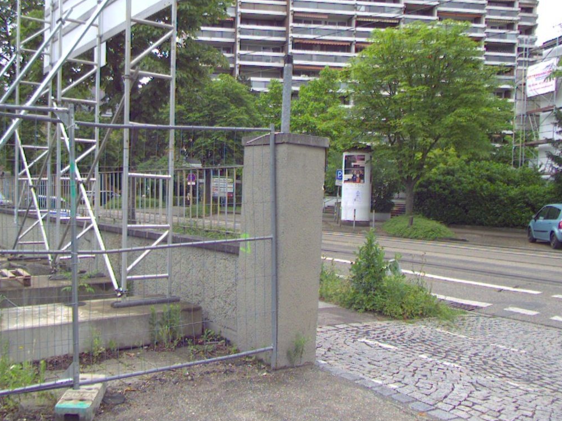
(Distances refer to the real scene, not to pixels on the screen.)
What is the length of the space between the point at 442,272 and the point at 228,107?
95.7 ft

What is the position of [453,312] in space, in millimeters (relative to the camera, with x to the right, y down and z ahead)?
(2446, 1419, 8507)

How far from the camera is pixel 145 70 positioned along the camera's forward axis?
5.39 m

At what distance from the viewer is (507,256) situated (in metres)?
15.7

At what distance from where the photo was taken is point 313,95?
5433 cm

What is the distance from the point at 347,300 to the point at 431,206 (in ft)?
83.4

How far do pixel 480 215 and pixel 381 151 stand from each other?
24.4ft

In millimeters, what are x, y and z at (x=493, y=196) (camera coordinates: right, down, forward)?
(10659, -729, 30189)

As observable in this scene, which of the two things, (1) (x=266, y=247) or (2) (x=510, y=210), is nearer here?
(1) (x=266, y=247)

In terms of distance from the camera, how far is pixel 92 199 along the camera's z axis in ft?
23.1

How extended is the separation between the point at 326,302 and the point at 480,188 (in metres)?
24.5

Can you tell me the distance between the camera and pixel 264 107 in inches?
2046

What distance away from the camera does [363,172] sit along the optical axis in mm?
30430

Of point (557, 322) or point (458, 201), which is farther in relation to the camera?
point (458, 201)

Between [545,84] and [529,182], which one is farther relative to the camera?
[545,84]

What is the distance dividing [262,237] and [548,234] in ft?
63.8

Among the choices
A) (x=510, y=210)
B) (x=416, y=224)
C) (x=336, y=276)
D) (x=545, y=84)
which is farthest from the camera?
(x=545, y=84)

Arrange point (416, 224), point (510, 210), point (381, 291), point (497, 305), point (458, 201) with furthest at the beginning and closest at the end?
point (458, 201), point (510, 210), point (416, 224), point (497, 305), point (381, 291)

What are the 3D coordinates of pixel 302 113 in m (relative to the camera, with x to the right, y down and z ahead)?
(1.65, -8.16, 48.44)

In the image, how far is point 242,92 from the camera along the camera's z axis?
1635 inches

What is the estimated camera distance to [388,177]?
3546 cm

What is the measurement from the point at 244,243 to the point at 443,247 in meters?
13.8

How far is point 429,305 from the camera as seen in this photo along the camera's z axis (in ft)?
28.0
